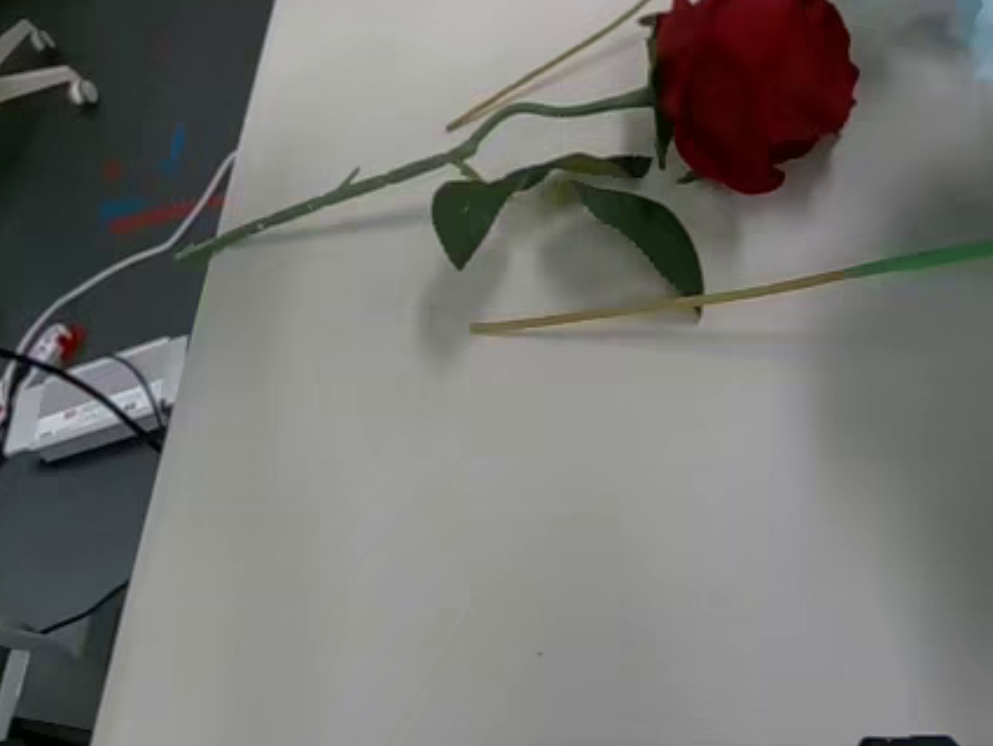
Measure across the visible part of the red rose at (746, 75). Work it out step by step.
Physical size ≈ 6.5 cm
Opposite edges: (658, 98), (849, 50)
Size in the image = sqrt((849 - 658)^2 + (98 - 50)^2) = 197 px
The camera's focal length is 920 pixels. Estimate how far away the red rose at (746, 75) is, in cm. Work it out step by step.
Distance = focal length * physical size / size in the image = 920 * 6.5 / 197 = 30.4 cm
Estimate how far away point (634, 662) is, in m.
0.26
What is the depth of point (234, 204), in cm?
45.8
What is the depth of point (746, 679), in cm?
24.4
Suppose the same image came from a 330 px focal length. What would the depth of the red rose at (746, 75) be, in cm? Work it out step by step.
Distance = focal length * physical size / size in the image = 330 * 6.5 / 197 = 10.9 cm
